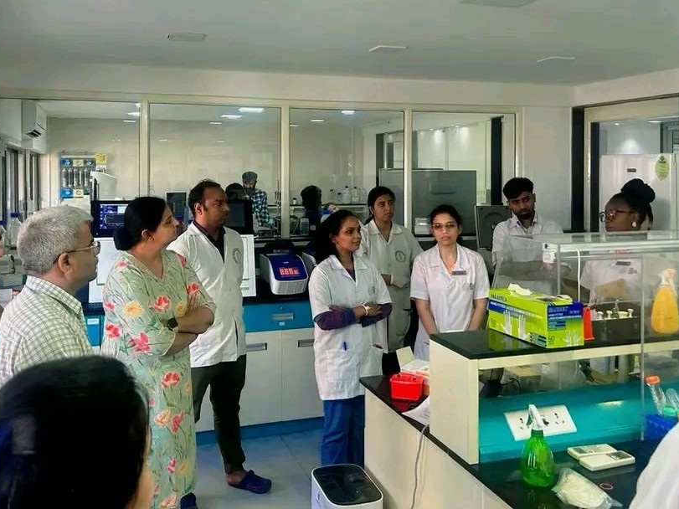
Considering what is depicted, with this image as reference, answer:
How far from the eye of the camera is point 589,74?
4925mm

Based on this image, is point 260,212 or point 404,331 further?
point 260,212

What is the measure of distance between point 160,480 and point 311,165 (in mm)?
3686

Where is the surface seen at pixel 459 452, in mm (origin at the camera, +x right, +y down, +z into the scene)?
(333, 552, 1813)

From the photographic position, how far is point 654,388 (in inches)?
77.6

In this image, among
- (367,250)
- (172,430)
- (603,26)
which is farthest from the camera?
(367,250)

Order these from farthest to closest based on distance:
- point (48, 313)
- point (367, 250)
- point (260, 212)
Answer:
point (260, 212) → point (367, 250) → point (48, 313)

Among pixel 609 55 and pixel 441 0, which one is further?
pixel 609 55

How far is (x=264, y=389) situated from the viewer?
4108 millimetres

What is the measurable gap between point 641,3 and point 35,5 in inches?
109

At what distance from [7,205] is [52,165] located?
100cm

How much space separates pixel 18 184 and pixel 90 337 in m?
2.65

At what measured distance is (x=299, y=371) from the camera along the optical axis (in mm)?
4179

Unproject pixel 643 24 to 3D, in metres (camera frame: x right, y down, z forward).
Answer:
(1.58, -1.19, 3.40)

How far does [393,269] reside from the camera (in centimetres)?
413

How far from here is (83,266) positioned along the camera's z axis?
5.84 feet

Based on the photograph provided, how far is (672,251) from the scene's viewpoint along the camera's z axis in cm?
226

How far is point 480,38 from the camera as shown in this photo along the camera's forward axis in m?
3.66

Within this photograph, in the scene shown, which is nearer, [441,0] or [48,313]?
[48,313]

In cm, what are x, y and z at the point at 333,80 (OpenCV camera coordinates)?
(-5, -131, 489)

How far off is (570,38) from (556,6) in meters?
0.72

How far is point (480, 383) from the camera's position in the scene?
207cm

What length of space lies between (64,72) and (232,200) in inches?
57.1
